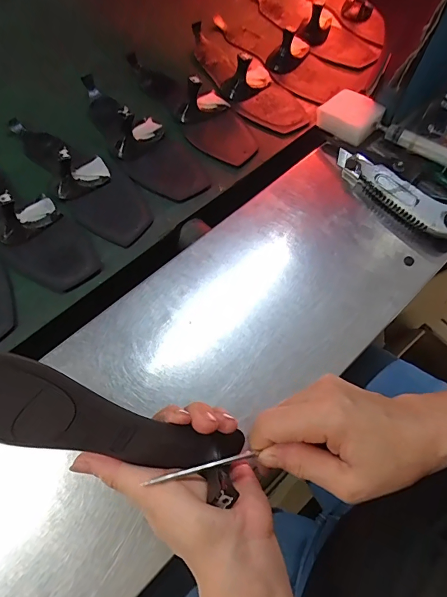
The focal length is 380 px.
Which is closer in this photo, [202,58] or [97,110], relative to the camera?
[97,110]

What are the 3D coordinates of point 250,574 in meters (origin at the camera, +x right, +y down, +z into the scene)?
(0.016, 0.158, 0.218)

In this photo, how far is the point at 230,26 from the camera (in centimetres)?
60.4

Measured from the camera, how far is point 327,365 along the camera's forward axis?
0.350m

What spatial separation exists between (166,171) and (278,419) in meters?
0.334

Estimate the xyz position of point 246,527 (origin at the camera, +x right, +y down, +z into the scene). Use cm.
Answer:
(1.4, 13.8, 22.9)

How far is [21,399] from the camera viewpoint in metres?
0.221

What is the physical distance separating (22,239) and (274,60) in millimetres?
435

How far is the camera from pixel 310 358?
0.352 m

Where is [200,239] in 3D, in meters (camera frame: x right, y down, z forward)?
(-0.024, -0.063, 0.401)

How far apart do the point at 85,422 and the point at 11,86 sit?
1.779ft

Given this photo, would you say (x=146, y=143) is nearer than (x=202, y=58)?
Yes

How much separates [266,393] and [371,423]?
0.113m

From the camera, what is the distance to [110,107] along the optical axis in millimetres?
504

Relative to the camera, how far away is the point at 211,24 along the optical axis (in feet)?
1.999

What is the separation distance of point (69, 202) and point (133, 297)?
0.154m

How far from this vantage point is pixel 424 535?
272 millimetres

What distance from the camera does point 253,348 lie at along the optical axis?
35.2 centimetres

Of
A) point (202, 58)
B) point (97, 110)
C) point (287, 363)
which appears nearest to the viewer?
point (287, 363)

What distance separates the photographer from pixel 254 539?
22.9cm

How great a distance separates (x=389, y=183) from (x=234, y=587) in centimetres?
39.4

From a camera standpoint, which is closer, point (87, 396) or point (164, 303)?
point (87, 396)

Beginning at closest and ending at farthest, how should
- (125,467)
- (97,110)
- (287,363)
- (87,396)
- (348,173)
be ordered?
1. (87,396)
2. (125,467)
3. (287,363)
4. (348,173)
5. (97,110)
